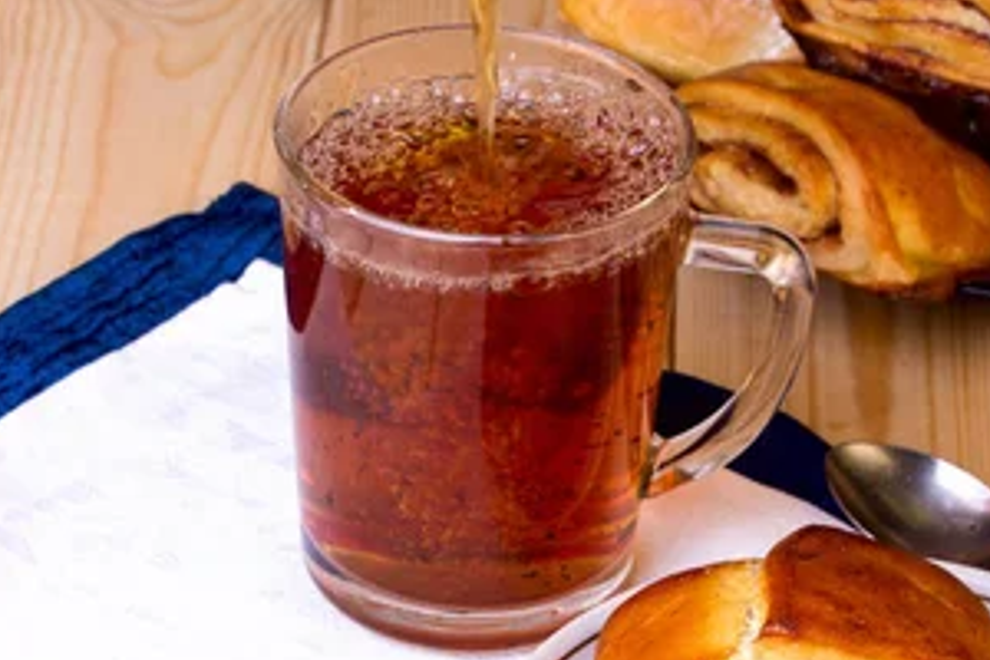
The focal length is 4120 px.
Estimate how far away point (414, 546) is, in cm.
90.5
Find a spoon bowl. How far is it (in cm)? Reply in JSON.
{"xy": [925, 506], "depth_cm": 97.5}
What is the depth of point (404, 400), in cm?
88.3
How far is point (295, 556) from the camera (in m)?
0.95
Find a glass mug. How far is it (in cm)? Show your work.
Location: (499, 331)
Edge pixels: (480, 641), (513, 34)
Apparent size = √((513 - 480)² + (641 - 34)²) = 608 px
True size ≈ 13.2 cm
Distance from the camera = focal length · true size / apparent size = 4120 · 13.2 / 608 = 89.4 cm
